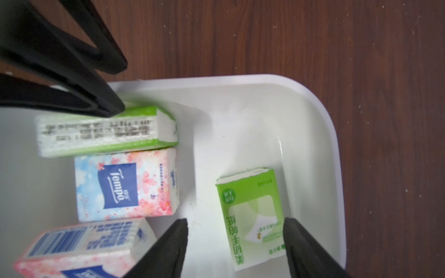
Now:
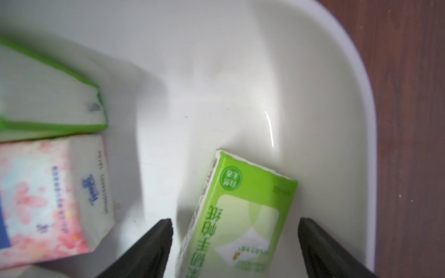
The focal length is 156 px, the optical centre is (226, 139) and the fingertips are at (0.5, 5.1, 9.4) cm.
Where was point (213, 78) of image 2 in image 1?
[240, 113]
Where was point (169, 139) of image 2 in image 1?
[212, 150]
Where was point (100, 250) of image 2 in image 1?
[174, 216]
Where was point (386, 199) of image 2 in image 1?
[392, 193]
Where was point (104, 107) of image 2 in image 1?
[177, 132]
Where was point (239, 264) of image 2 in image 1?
[264, 239]
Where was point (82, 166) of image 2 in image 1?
[170, 165]
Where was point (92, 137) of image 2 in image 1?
[173, 149]
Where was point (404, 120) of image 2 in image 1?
[401, 125]
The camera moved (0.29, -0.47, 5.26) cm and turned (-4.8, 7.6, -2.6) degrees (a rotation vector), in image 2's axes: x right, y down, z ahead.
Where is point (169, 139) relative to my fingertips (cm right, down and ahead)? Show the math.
In image 1: (212, 150)
Lens distortion: small
Corrected for the turn = (212, 150) rotated by (4.8, -7.6, 2.6) degrees = (191, 136)
Parallax in x = 191 − 169 = 22 px
Pixels from centre = 191 − 226 = -35 px
Depth = (focal length × move right − pixels from centre × move ahead) ÷ parallax = (156 × 0.29 − (-35) × 5.26) ÷ 22 = (45.24 − (-184.1)) ÷ 22 = 229.34 ÷ 22 = 10.4 cm
Right of the camera = (x − centre x) × depth ÷ focal length = (169 − 226) × 10.4 ÷ 156 = -3.8 cm
Down from the camera = (y − centre y) × depth ÷ focal length = (139 − 139) × 10.4 ÷ 156 = 0.0 cm
Offset = (right, down, depth) − fingertips = (-3.8, 0.0, 10.4) − (0.5, 5.1, 9.4) = (-4.3, -5.1, 1.0) cm
Between the fingers? no
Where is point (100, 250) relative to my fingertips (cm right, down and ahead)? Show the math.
In image 1: (174, 216)
Lens distortion: small
Corrected for the turn = (174, 216) rotated by (4.8, -7.6, 2.6) degrees = (149, 201)
Parallax in x = 149 − 100 = 49 px
Pixels from centre = 149 − 226 = -77 px
Depth = (focal length × move right − pixels from centre × move ahead) ÷ parallax = (156 × 0.29 − (-77) × 5.26) ÷ 49 = (45.24 − (-405.02)) ÷ 49 = 450.26 ÷ 49 = 9.2 cm
Right of the camera ≈ -7.5 cm
Down from the camera ≈ 6.1 cm
Offset = (right, down, depth) − fingertips = (-7.5, 6.1, 9.2) − (0.5, 5.1, 9.4) = (-8.0, 1.0, -0.2) cm
Between the fingers? no
